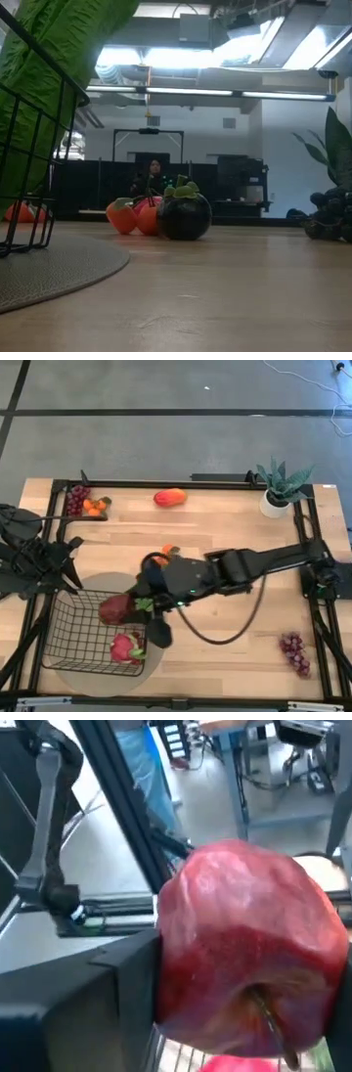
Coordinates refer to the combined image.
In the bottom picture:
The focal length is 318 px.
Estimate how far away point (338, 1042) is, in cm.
8.0
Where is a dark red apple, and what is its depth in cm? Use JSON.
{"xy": [249, 950], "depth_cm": 7.7}
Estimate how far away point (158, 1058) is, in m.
0.449
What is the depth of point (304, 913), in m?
0.080
